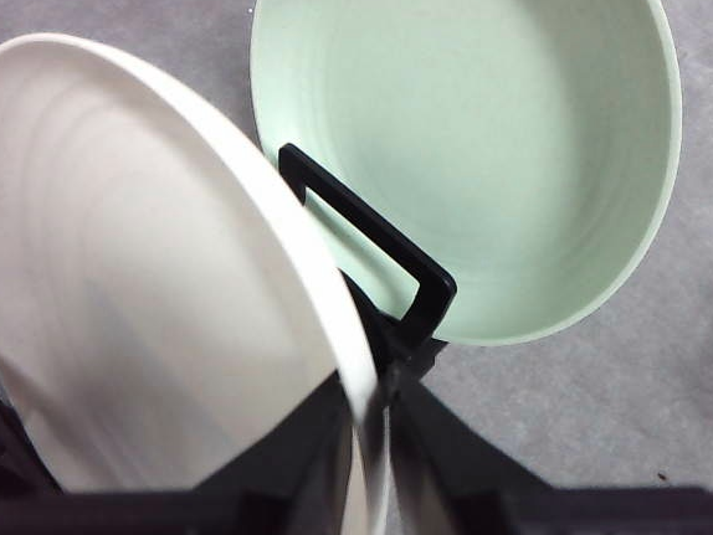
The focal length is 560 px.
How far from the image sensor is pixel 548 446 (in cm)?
27.8

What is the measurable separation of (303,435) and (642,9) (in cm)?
15.9

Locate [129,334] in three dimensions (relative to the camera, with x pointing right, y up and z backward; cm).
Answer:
(-7.2, -2.1, -18.1)

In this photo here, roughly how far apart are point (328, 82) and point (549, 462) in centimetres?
21.6

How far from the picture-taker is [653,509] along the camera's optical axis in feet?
0.18

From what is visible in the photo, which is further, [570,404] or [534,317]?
[570,404]

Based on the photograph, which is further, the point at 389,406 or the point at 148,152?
the point at 148,152

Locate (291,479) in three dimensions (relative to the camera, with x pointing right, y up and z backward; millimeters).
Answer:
(-9, -31, -81)

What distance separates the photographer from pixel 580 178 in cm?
21.4

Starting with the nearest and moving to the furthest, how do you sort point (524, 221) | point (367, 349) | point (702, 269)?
point (367, 349)
point (524, 221)
point (702, 269)

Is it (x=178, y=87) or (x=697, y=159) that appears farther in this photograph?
(x=697, y=159)

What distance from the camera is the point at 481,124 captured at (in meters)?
0.24

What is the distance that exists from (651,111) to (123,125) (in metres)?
0.16

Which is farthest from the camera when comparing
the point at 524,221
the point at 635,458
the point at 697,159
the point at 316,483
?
the point at 697,159

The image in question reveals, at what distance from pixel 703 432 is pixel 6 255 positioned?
32.5 centimetres

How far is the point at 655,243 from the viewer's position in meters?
0.34

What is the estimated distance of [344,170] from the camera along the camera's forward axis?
11.59 inches

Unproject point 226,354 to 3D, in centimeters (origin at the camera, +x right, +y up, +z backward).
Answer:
(-3.6, -2.4, -15.8)

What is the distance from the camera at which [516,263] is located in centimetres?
24.7

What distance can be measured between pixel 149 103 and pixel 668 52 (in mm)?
149

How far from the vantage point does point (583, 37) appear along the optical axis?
0.19 metres

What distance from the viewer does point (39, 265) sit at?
201mm
